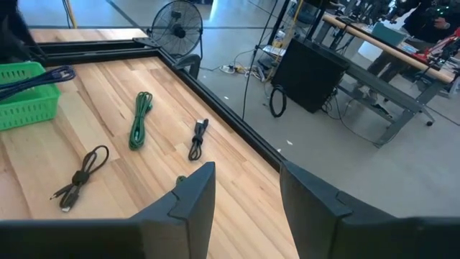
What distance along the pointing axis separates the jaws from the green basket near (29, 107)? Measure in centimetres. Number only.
26.4
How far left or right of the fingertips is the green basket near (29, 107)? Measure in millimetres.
left by 328
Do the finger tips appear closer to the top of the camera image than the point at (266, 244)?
yes
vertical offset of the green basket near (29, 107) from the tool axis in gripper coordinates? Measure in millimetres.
down by 40
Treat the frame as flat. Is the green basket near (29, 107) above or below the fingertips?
above
